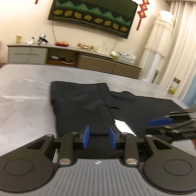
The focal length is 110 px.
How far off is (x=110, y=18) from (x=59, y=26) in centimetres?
84.4

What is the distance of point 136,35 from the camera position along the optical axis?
6.385 feet

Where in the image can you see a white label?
(122,125)

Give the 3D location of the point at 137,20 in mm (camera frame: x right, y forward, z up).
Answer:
(785, 1766, 1567)

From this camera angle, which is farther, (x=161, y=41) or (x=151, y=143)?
(x=161, y=41)

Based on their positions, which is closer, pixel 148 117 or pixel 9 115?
pixel 9 115

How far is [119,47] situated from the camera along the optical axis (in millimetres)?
1995

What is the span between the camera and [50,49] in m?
1.565

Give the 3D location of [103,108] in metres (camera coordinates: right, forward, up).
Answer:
(0.016, 0.318, -0.030)

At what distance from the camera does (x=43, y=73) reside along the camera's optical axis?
45.8cm

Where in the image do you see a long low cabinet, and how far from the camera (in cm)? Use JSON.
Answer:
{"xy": [74, 57], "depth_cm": 173.4}

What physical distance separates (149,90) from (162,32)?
5.676ft

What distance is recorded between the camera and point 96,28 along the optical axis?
1608mm

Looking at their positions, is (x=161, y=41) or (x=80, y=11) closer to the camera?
(x=80, y=11)

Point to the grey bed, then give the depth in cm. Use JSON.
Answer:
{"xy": [15, 98], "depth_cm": 26.5}

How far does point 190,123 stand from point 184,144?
0.228 meters

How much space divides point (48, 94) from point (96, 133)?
0.209 metres

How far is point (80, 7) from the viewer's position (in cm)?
131.1

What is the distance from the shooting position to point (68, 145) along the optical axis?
0.078m

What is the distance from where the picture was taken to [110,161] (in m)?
0.060
